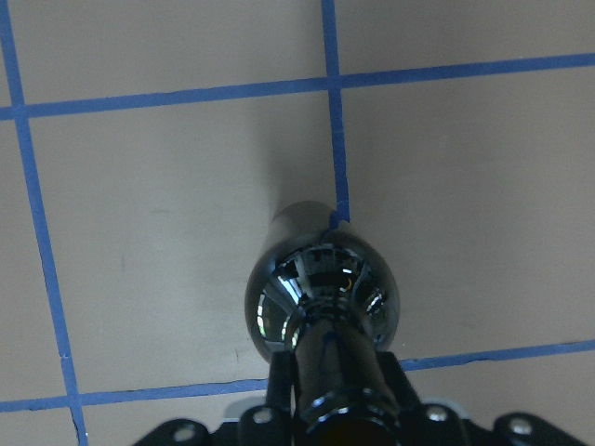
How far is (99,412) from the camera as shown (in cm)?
36.7

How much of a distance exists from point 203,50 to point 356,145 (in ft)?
0.448

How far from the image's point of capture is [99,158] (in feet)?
1.093

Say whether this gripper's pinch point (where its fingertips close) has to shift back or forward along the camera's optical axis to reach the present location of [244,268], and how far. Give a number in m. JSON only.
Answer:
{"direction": "forward", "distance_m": 0.190}

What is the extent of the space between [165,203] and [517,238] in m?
0.288

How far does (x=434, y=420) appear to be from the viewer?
110 mm

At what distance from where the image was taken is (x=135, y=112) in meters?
0.329

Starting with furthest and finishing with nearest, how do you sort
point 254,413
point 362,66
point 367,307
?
point 362,66
point 367,307
point 254,413

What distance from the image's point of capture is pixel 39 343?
0.355m

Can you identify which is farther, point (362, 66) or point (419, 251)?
point (419, 251)

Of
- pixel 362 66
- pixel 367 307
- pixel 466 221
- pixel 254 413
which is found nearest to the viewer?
pixel 254 413

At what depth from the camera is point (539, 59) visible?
33.2cm

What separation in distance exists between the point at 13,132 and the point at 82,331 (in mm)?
166

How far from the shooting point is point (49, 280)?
347mm

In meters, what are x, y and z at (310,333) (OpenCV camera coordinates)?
(0.003, 0.042, 0.163)

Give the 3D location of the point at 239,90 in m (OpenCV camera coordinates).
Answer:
(-0.047, -0.101, 0.328)

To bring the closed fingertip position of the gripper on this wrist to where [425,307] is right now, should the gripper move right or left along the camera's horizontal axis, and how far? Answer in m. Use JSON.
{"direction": "right", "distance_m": 0.092}

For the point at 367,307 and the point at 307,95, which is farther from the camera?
the point at 307,95

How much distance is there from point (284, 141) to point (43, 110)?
7.26 inches

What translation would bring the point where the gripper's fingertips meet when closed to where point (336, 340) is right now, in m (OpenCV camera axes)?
(0.000, -0.017, -0.011)

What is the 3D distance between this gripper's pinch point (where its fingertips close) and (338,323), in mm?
20

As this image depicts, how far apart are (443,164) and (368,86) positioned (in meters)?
0.086

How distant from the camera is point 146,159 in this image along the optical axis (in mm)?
334

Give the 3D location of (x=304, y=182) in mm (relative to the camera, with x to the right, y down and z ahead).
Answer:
(2, -32, 341)

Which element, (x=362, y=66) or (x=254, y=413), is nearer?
(x=254, y=413)

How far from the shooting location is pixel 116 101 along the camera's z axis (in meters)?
0.327

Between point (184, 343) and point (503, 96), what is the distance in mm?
325
